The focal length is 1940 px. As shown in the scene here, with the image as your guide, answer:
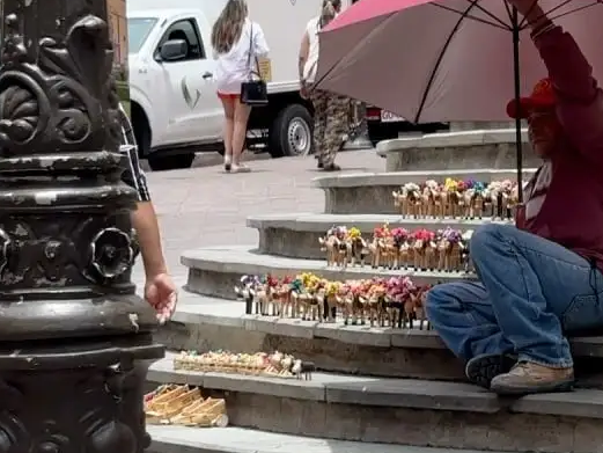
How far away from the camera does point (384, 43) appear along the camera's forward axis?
304 inches

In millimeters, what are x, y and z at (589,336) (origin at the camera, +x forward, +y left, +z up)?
(6936, -1036, -398)

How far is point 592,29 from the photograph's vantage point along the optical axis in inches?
300

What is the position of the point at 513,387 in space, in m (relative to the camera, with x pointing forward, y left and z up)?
(6.63, -0.72, -0.55)

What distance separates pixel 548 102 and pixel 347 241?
1.53 m

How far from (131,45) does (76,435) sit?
16849 millimetres

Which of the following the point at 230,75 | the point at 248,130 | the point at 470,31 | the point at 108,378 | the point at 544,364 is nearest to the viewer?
the point at 108,378

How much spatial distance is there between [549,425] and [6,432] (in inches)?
113

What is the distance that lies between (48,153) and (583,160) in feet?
10.1

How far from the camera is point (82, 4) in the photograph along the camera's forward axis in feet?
14.2

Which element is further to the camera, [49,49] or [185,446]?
[185,446]

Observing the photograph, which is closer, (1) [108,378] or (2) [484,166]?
(1) [108,378]

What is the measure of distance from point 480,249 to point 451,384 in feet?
2.09

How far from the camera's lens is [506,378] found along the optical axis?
6.64m

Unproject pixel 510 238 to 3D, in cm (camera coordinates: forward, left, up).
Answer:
(671, -73, -4)

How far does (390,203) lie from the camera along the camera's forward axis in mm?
9048

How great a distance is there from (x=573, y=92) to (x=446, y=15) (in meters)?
1.01

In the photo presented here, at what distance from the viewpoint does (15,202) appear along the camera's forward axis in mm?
4195

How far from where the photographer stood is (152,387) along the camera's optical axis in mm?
8242

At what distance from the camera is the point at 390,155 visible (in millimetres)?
9921

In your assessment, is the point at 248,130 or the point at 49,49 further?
the point at 248,130

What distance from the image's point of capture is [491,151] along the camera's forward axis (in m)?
9.11

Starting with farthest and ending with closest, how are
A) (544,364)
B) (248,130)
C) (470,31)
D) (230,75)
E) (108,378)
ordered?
1. (248,130)
2. (230,75)
3. (470,31)
4. (544,364)
5. (108,378)
